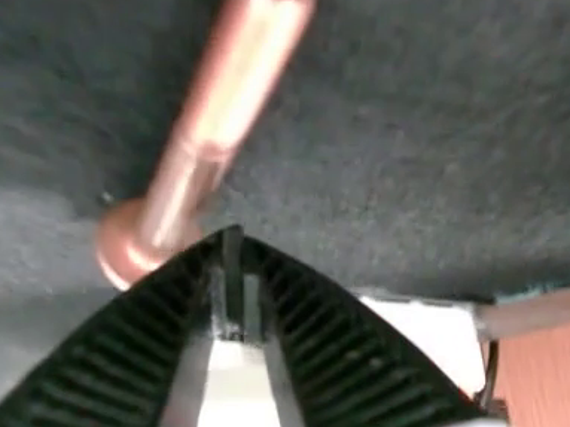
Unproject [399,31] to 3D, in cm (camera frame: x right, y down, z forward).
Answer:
(1.8, -2.8, 10.1)

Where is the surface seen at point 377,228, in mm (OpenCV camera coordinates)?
(25, 4, 180)

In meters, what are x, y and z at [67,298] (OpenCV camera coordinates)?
(-0.064, 0.025, 0.204)

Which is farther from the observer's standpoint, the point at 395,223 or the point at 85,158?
the point at 395,223

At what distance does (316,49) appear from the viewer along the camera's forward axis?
4.11 inches

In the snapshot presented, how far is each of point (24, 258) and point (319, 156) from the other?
0.082 metres

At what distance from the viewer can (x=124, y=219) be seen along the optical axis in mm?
146

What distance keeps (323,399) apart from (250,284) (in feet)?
0.111

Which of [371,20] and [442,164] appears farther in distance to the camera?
[442,164]

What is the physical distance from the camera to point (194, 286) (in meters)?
0.119

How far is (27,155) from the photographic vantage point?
12.5cm

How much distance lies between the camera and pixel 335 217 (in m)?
0.170

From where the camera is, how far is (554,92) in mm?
123

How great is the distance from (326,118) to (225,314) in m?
0.041

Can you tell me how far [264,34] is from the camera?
8.9 centimetres

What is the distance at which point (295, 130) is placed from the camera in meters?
0.127

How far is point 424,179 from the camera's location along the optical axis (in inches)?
6.02

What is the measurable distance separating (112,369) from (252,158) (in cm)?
5.4

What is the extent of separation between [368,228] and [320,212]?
0.065 ft

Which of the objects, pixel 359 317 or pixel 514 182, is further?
pixel 514 182

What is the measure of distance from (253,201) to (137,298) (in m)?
0.048
